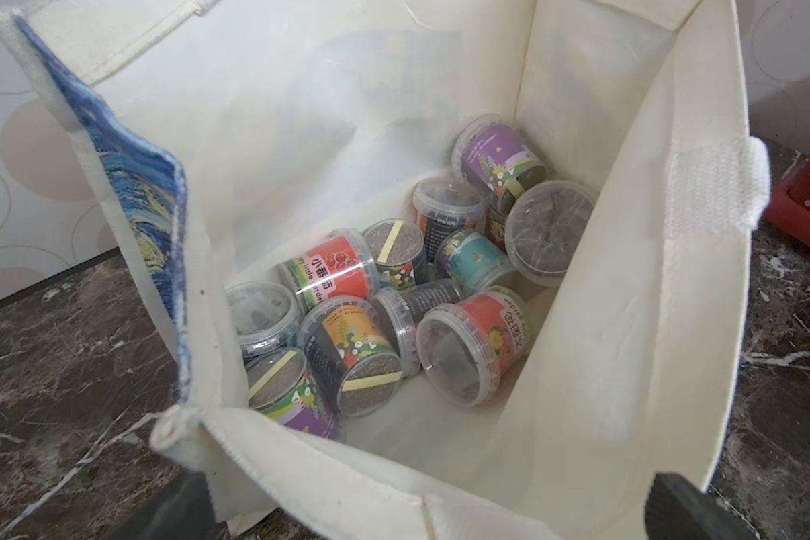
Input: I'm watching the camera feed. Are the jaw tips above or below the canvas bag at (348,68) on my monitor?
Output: below
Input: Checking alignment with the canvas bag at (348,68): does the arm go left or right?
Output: left
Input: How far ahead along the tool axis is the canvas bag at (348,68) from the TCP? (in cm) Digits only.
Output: 30.2
